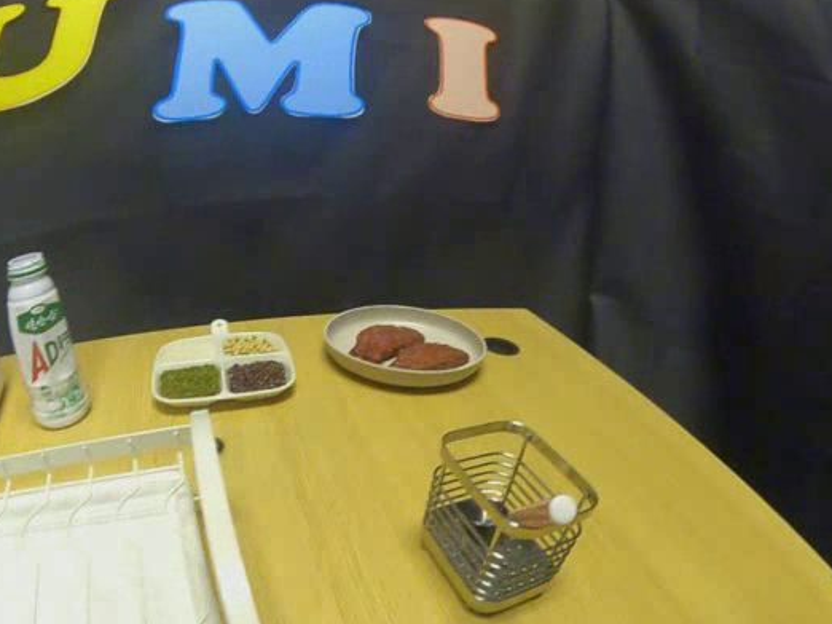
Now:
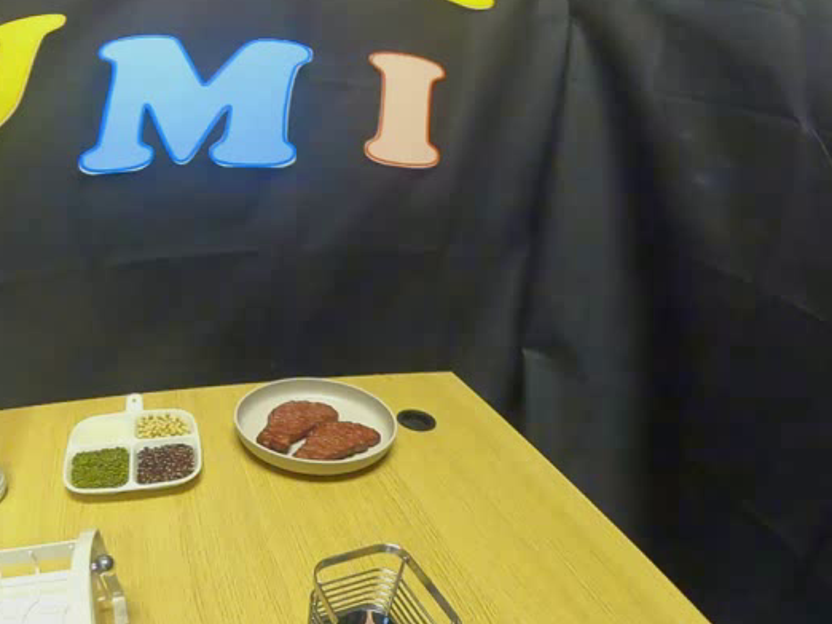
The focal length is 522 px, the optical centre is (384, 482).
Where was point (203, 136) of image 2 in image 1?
[273, 88]
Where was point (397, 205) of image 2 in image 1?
[462, 156]
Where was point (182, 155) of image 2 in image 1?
[254, 105]
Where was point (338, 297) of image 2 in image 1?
[411, 241]
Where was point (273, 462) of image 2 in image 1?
[367, 374]
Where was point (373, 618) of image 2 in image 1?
[490, 510]
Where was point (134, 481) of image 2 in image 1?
[227, 392]
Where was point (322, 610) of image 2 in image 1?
[443, 497]
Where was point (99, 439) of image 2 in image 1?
[187, 358]
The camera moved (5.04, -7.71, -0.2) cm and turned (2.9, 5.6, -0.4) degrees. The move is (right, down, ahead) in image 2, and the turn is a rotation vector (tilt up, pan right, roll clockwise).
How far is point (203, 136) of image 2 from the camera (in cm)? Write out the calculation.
Match in image 1: (273, 88)
Lens distortion: too large to triangulate
Depth ~ 59.4 cm
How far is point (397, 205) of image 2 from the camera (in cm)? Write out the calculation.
Match in image 1: (462, 156)
Lens distortion: too large to triangulate
Depth ~ 81.7 cm
